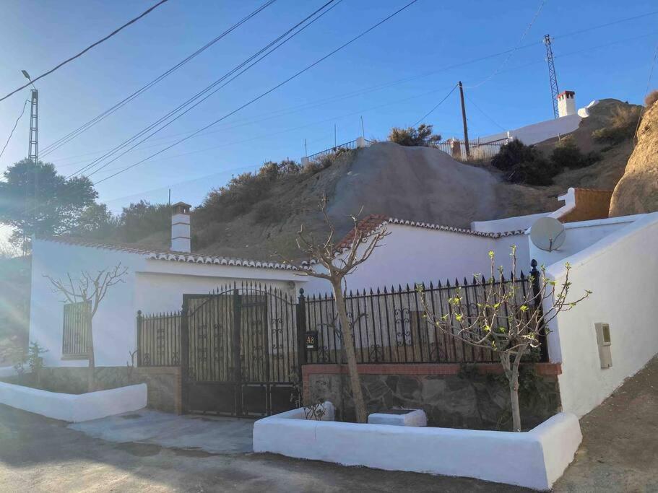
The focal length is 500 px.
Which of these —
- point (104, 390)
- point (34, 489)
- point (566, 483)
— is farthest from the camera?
point (104, 390)

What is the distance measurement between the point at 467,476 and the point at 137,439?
5.05 m

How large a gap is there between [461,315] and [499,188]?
24645 mm

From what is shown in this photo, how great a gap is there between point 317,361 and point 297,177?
2426 centimetres

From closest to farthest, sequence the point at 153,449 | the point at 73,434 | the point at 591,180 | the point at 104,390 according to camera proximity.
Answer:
the point at 153,449 → the point at 73,434 → the point at 104,390 → the point at 591,180

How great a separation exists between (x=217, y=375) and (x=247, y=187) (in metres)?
24.0

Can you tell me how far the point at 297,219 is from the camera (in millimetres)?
25766

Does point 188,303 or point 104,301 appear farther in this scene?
point 104,301

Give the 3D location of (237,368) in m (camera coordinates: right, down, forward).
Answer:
(-1.59, 2.11, 8.63)

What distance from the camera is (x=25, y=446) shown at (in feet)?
24.0

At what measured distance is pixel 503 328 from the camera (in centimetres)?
473

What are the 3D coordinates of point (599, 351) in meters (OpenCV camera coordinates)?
(3.47, 1.34, 6.40)

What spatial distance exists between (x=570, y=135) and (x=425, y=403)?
31.2m

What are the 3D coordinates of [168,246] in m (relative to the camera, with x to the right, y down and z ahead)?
(-9.99, 0.00, 31.06)

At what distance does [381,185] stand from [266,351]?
760 inches

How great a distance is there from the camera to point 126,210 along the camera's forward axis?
39.1 metres

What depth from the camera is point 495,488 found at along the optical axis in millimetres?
4512

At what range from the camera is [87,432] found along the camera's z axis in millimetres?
8203

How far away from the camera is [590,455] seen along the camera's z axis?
4.98 meters

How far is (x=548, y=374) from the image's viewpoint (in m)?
5.49

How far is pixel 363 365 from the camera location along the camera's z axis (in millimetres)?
7082

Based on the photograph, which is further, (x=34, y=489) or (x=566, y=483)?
(x=34, y=489)

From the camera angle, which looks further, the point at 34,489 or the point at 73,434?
the point at 73,434
